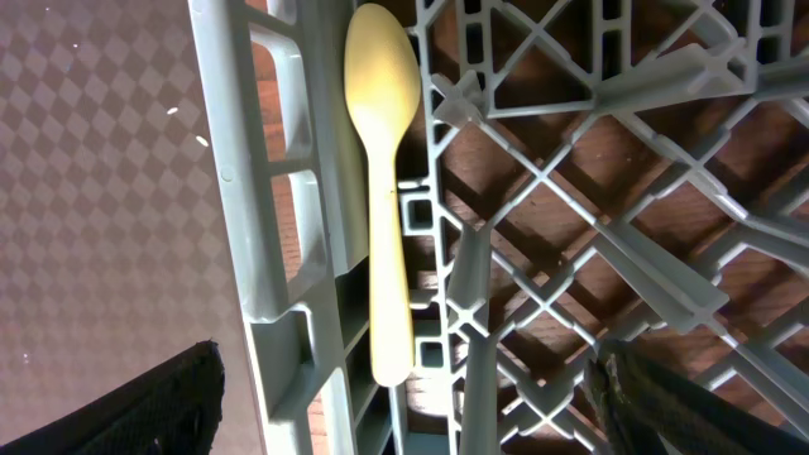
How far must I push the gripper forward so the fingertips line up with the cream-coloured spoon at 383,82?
86 millimetres.

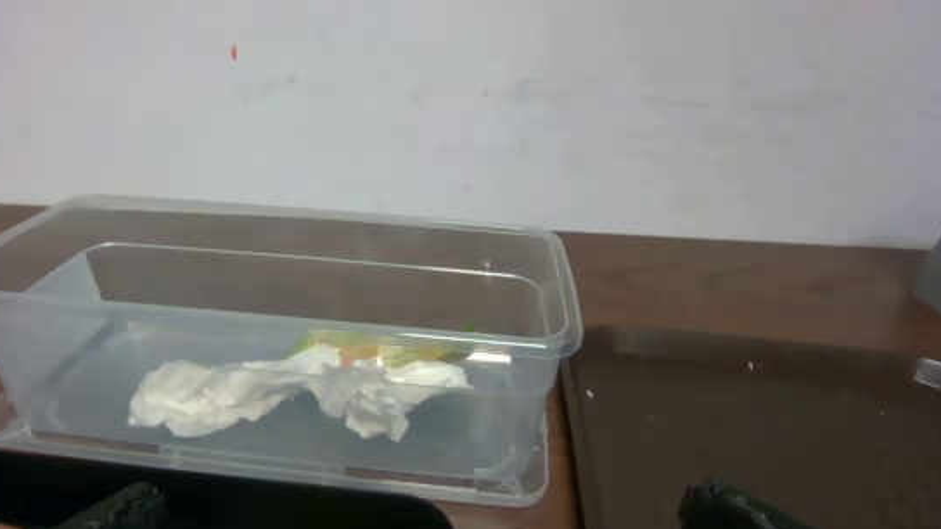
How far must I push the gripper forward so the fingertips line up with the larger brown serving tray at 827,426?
221 millimetres.

